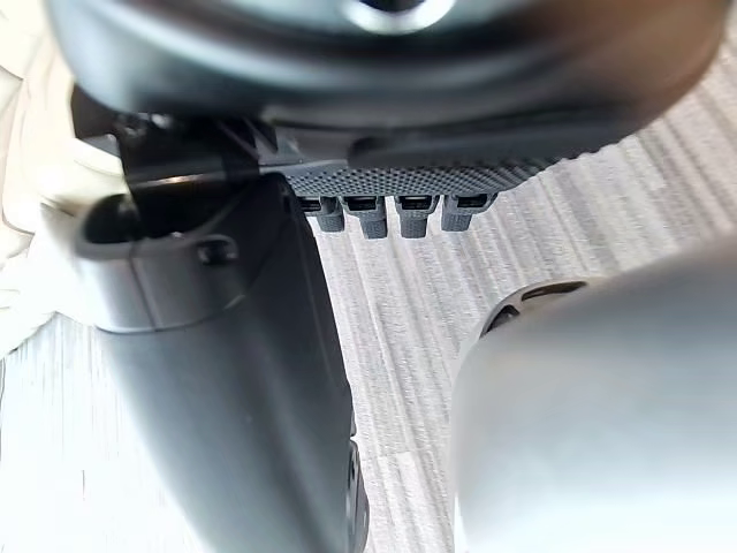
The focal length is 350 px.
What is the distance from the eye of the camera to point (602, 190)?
0.567m

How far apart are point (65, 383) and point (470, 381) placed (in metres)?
1.905

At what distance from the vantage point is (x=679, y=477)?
0.253 ft

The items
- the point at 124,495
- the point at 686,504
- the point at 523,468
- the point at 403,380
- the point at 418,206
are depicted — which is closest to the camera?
the point at 686,504

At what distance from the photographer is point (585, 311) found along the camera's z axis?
11.3cm

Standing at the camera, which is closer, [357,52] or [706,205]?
[357,52]

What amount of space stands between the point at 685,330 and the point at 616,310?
0.057 ft

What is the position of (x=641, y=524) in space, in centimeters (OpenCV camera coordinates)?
(6.0, 5.5, 7.7)

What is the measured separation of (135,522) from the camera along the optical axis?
1032mm

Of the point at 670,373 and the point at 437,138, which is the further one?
the point at 670,373

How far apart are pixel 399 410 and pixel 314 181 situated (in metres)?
0.670

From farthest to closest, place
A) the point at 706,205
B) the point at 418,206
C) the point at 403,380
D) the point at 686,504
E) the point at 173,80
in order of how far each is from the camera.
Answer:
the point at 403,380 > the point at 706,205 > the point at 418,206 > the point at 686,504 > the point at 173,80

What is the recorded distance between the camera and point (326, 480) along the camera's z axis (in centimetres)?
6.5

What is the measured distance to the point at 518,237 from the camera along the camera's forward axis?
2.040ft

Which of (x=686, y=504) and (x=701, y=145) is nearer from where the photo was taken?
(x=686, y=504)

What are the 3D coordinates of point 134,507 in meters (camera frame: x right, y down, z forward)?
(-0.744, 0.690, 1.045)

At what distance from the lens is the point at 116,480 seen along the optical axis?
3.661ft

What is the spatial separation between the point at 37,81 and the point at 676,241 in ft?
5.070

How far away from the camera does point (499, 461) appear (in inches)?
4.11

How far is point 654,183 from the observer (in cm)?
53.3

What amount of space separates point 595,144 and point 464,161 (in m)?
0.024

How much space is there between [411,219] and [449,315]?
0.555m

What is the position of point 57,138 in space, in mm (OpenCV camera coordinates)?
(-825, -367, 874)
